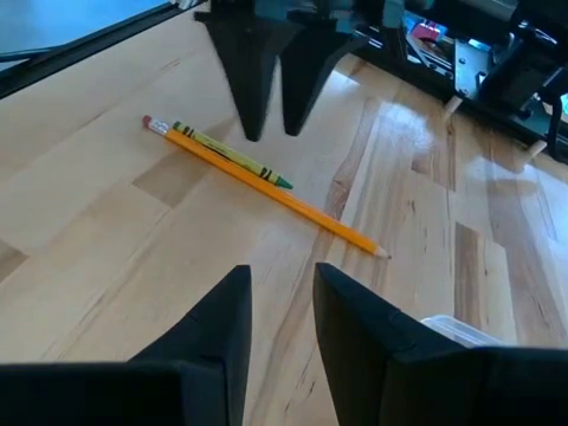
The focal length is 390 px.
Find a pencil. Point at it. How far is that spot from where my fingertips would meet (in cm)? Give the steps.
Where the fingertips would meet: pixel (281, 281), depth ≈ 10.9 cm
Pencil: pixel (303, 208), depth ≈ 25.4 cm
Ahead = object depth - fingertip depth = 25.4 - 10.9 = 14.5 cm
Right of the fingertips ≈ 2.9 cm
Down from the fingertips ≈ -2.3 cm
Total distance = sqrt(ahead^2 + right^2 + down^2) = sqrt(14.5^2 + 2.9^2 + (-2.3)^2) = 15.0 cm
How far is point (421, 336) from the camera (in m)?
0.064
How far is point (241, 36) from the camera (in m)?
0.208
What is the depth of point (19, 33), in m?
0.286
